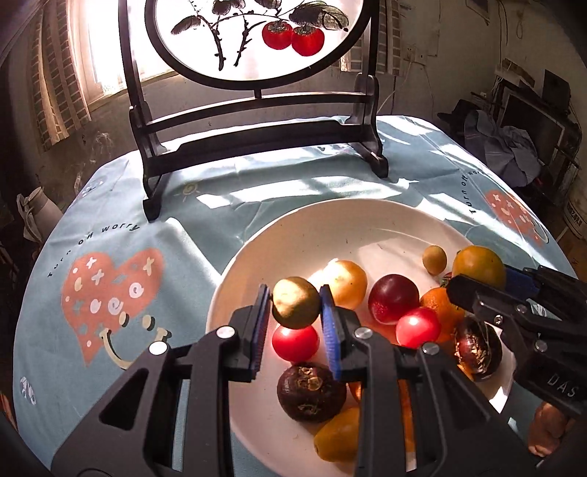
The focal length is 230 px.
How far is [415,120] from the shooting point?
48.4 centimetres

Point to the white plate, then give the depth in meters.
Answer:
(312, 235), 0.210 meters

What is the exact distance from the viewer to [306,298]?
0.353 ft

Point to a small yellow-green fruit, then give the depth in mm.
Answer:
[296, 302], 106 mm

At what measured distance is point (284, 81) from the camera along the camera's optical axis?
0.25 meters

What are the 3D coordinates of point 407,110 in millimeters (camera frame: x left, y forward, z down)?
(-551, 880, -597)

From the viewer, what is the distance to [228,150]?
0.30 meters

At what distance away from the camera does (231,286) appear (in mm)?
158

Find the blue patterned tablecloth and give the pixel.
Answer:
[110, 278]

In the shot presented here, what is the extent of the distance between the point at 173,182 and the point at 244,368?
1.073 feet

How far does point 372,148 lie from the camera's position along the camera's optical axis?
32.1 cm

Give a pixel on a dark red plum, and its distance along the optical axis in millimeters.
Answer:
(393,302), 139 millimeters

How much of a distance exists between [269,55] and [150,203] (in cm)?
25.0

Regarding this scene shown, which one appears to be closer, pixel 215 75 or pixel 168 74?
pixel 215 75

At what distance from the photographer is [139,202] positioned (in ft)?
0.92

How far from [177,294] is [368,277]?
0.17m

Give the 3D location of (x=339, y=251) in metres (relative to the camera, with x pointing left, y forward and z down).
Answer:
(-0.044, 0.210, 0.018)

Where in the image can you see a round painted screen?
[257, 37]

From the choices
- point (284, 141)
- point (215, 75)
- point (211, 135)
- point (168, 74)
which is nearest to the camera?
point (215, 75)

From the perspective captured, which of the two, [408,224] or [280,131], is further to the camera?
[280,131]

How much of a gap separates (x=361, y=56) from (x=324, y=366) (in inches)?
32.75

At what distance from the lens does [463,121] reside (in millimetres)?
714
